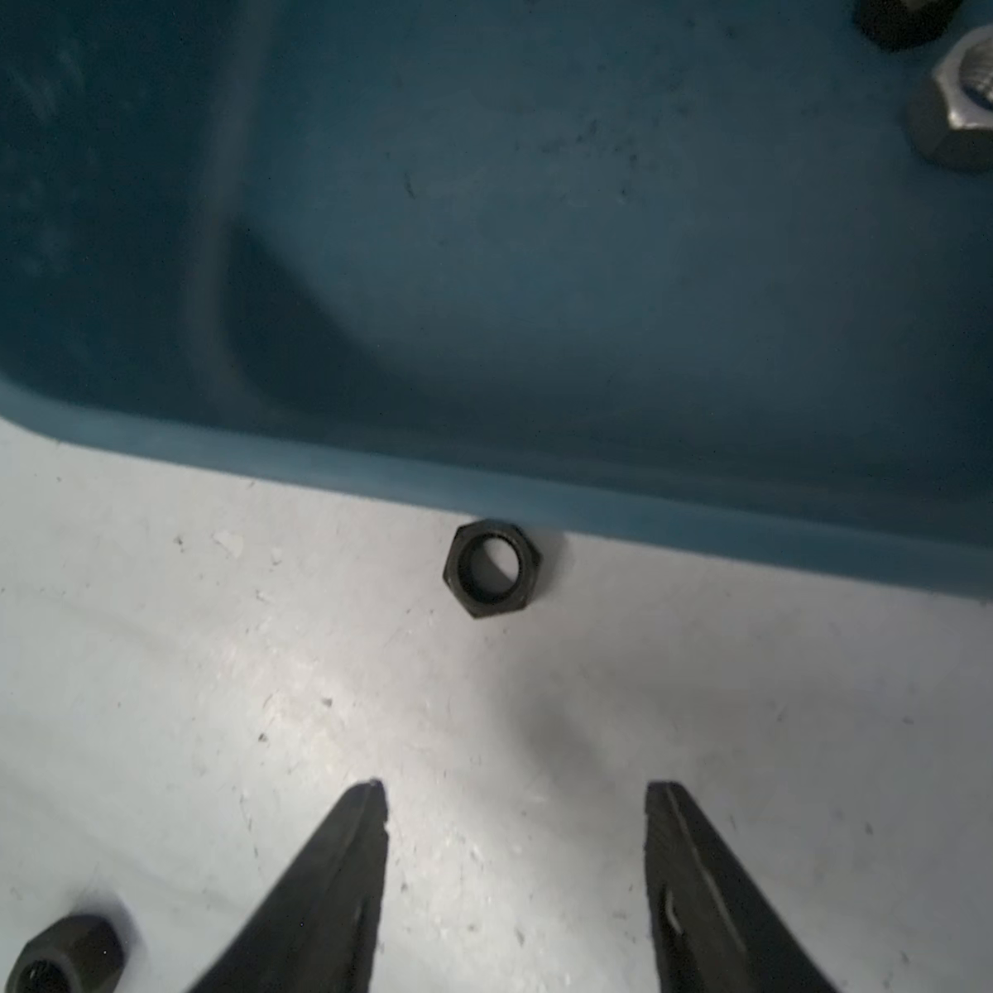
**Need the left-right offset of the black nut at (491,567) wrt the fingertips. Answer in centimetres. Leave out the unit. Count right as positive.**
-0.7

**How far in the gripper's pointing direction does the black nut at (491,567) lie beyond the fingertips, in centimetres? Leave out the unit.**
5.1

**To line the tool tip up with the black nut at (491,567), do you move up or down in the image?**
up

